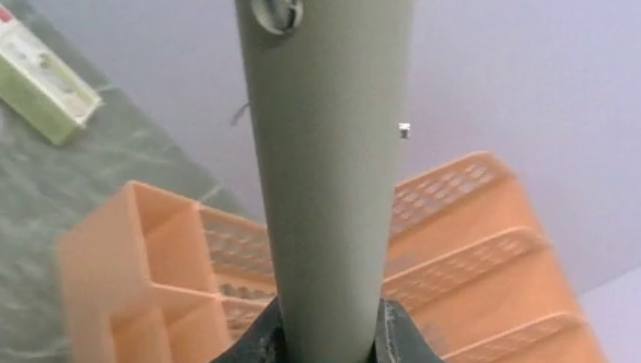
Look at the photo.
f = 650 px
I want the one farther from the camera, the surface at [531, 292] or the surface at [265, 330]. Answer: It would be the surface at [531, 292].
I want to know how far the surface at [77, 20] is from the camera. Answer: Maybe 653 mm.
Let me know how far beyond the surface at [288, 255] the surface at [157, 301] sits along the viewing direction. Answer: Depth difference is 347 mm.
